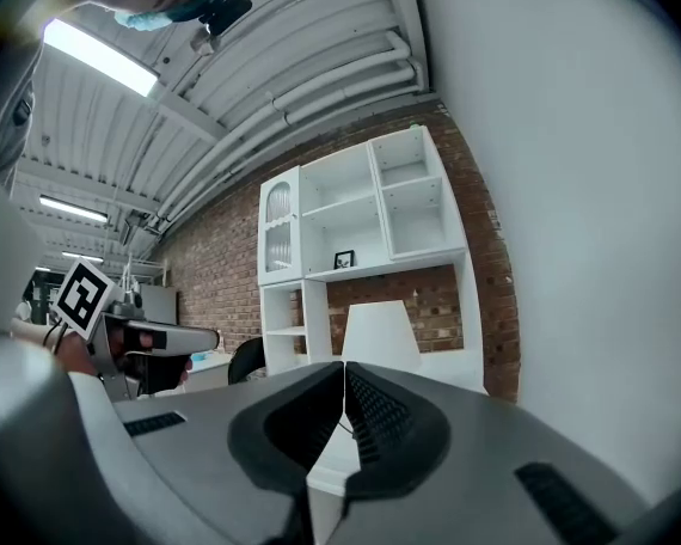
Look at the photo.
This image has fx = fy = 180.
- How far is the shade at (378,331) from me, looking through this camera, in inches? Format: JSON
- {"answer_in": 16.5}
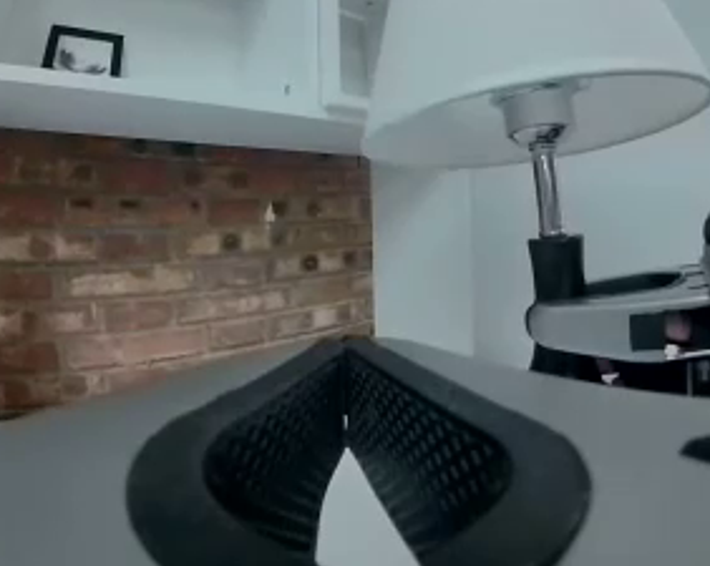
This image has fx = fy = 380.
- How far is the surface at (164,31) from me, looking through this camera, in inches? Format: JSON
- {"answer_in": 18.4}
